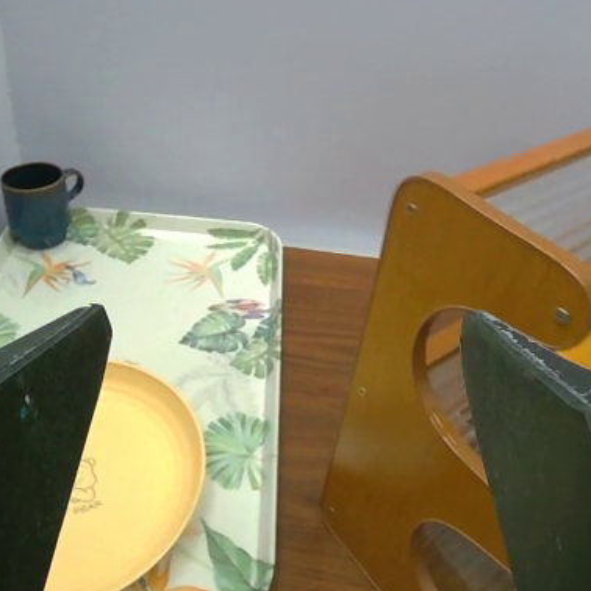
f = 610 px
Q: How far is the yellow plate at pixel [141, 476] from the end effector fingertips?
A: Approximately 37.0 cm.
